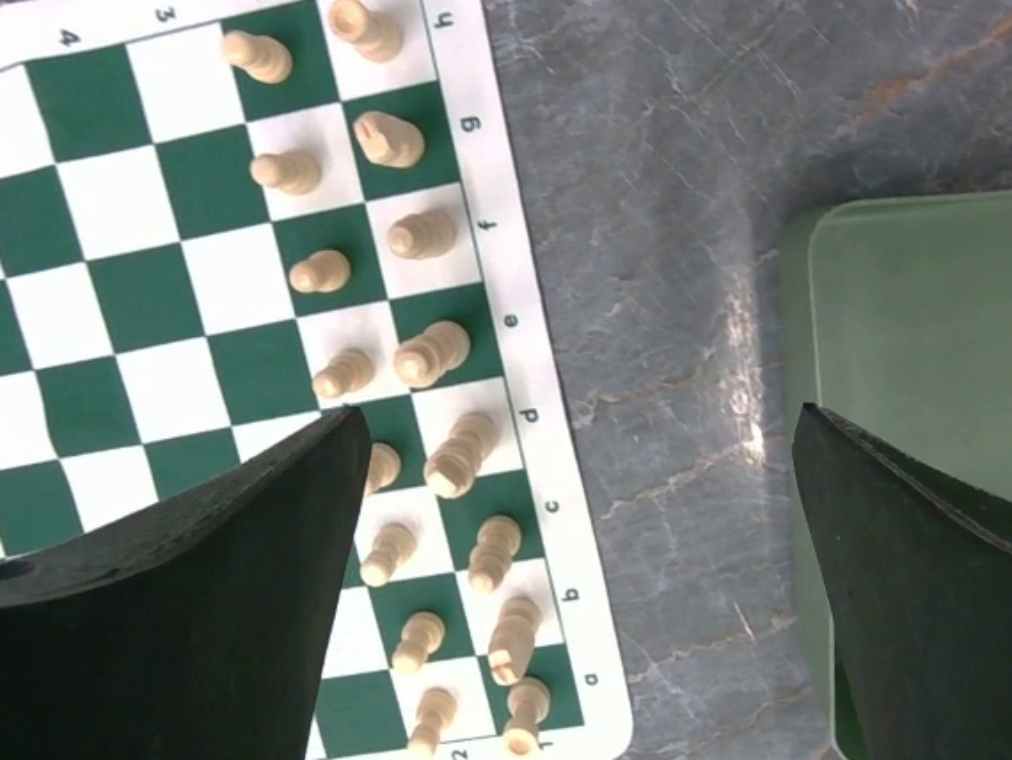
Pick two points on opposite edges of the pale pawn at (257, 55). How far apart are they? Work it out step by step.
Physical span ≈ 2.4 cm
Opposite edges: (224, 39), (290, 72)
Span in pixels = √((290 - 224)² + (72 - 39)²) = 74 px
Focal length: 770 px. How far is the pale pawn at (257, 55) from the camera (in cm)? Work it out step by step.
Depth = focal length · physical span / span in pixels = 770 · 2.4 / 74 = 25.0 cm
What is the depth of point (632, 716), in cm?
31.0
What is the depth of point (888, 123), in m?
0.271
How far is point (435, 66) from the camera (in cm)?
27.4
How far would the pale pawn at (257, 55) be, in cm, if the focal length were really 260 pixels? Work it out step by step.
Depth = focal length · physical span / span in pixels = 260 · 2.4 / 74 = 8.4 cm
